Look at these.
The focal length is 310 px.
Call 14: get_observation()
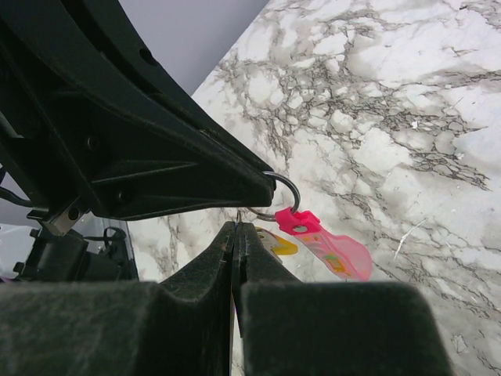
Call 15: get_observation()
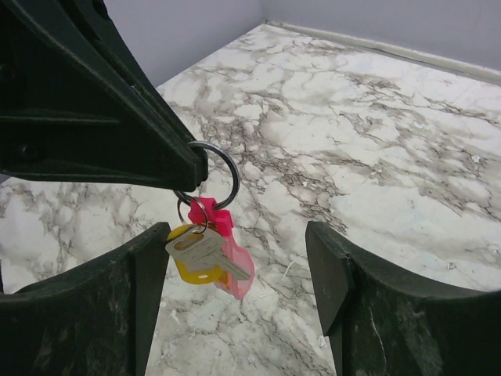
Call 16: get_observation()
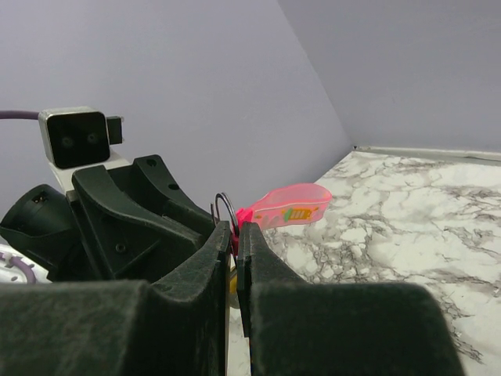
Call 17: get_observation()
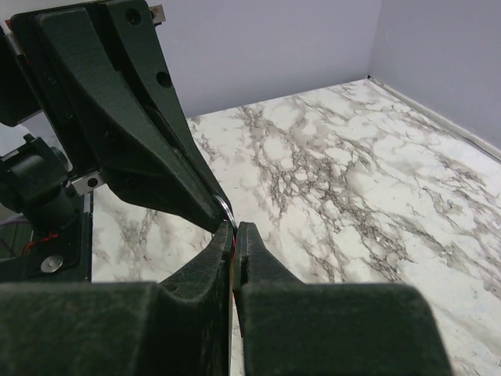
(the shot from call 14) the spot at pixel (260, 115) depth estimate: 0.467 meters
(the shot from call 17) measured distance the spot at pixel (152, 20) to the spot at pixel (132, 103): 0.046 meters
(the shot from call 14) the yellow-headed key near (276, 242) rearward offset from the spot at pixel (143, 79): 0.049 meters
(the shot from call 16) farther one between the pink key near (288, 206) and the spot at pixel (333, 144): The spot at pixel (333, 144)
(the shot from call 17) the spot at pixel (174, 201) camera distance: 0.165 meters
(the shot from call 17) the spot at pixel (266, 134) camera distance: 0.654 meters
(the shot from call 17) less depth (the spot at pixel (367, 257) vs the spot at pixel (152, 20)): The spot at pixel (152, 20)
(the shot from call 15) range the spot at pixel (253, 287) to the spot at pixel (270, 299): 0.023 meters
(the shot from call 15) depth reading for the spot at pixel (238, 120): 0.532 meters
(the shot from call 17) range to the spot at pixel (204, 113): 0.732 meters
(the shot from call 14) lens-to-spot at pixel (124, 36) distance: 0.126 meters
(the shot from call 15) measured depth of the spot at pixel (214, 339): 0.308 meters
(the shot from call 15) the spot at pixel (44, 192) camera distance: 0.539 meters
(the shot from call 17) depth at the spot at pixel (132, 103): 0.150 meters
